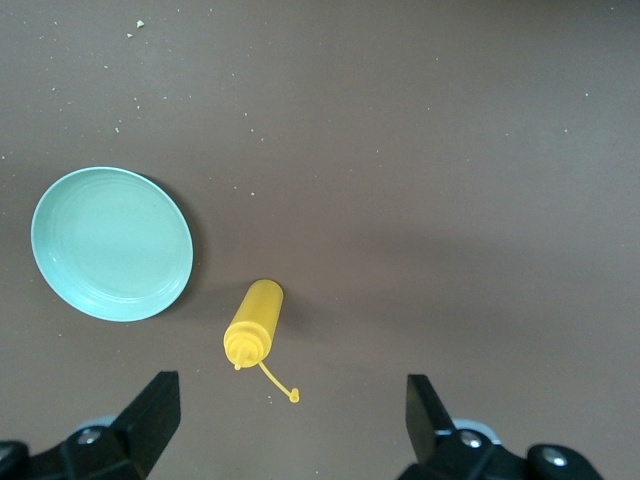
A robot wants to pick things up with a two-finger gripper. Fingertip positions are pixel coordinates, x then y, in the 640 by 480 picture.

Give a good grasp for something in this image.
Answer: [[223, 358], [281, 318]]

